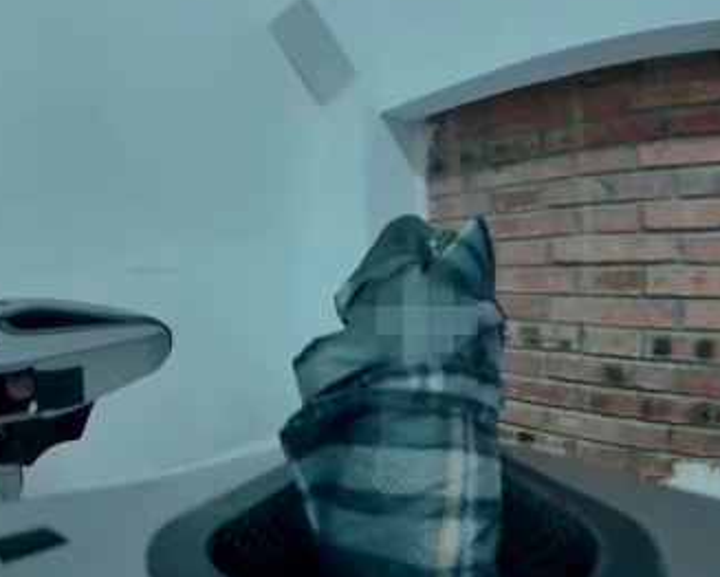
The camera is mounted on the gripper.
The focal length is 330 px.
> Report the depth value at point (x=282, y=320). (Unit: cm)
72.2
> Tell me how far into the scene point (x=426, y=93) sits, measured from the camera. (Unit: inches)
24.1
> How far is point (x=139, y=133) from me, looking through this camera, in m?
0.507
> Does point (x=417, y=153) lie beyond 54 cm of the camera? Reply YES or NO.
YES
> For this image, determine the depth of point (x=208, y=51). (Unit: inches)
22.6
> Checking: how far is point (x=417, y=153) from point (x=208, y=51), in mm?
534
